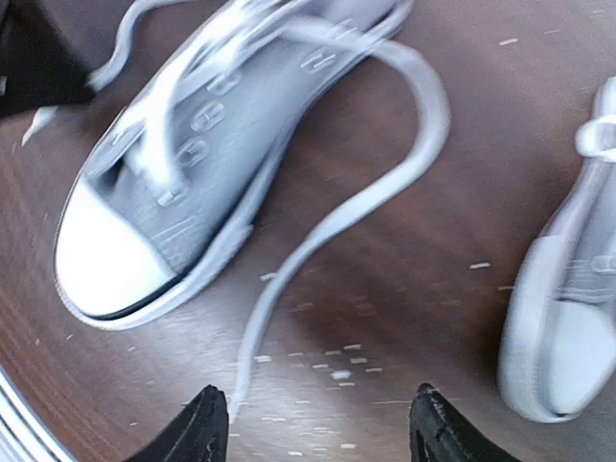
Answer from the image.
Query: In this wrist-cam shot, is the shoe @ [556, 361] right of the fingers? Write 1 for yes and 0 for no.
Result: 1
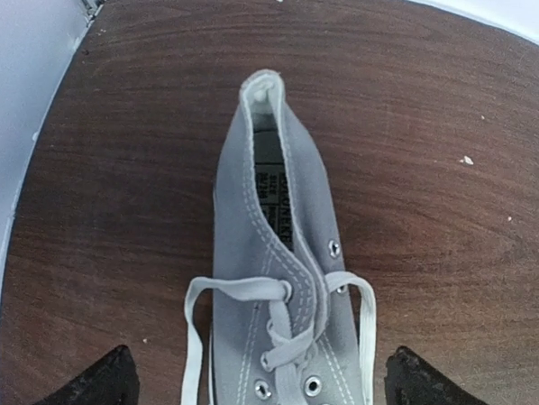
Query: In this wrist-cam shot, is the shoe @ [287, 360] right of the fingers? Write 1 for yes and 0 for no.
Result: 1
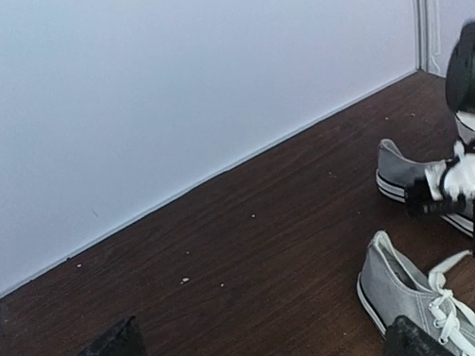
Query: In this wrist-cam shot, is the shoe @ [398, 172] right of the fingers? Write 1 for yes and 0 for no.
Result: 1
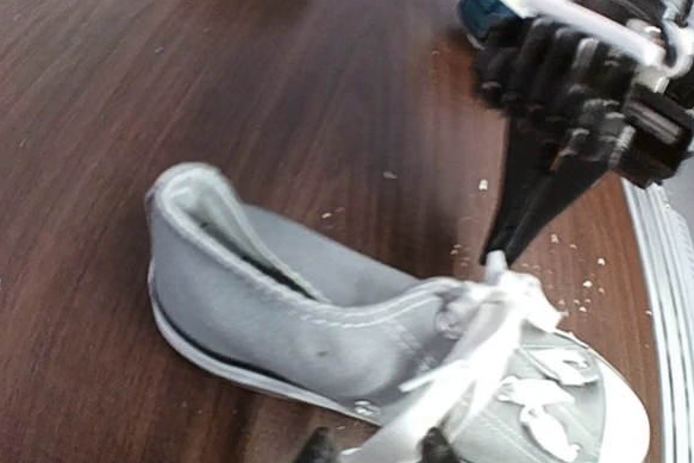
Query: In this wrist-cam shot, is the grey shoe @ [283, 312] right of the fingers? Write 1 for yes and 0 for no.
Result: 0
